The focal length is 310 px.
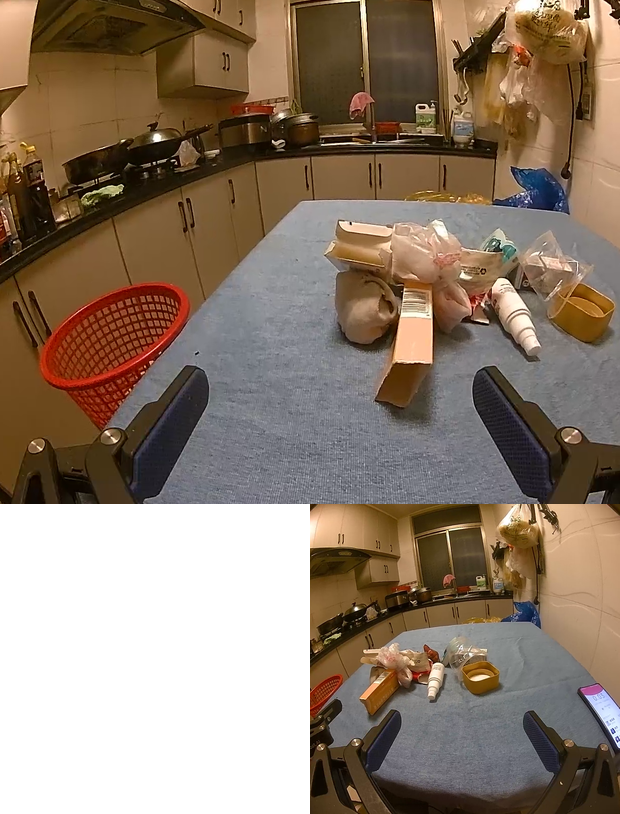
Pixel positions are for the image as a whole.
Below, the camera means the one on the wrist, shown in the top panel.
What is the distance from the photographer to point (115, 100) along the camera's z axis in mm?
1251

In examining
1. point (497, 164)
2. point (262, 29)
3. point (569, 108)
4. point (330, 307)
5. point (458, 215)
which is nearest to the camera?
point (330, 307)

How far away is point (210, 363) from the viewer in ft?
0.788

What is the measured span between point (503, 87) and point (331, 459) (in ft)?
4.493

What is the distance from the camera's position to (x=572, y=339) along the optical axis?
0.207m

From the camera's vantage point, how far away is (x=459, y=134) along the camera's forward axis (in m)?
1.742

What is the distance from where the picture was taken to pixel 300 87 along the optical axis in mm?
2120

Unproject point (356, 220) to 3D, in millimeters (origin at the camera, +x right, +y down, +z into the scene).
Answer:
(85, -59, 570)

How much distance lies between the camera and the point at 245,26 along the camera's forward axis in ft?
5.732

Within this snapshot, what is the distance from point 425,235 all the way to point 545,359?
151 millimetres

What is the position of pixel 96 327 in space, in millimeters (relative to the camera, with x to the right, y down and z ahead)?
(-300, 96, 351)

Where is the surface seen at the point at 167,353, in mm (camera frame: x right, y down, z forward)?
(-132, 88, 253)

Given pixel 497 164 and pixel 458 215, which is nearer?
pixel 458 215

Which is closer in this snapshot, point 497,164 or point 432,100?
point 497,164

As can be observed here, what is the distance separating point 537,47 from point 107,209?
133.9cm

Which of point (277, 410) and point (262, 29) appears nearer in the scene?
point (277, 410)

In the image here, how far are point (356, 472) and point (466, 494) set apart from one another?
6.5cm

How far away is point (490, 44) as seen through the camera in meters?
1.080

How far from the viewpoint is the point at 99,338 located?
13.90 inches

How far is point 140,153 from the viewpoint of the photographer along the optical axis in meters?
1.235

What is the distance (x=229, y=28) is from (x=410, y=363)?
7.163ft

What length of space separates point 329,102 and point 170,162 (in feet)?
4.233

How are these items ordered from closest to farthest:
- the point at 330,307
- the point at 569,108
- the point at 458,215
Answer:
the point at 330,307 < the point at 458,215 < the point at 569,108
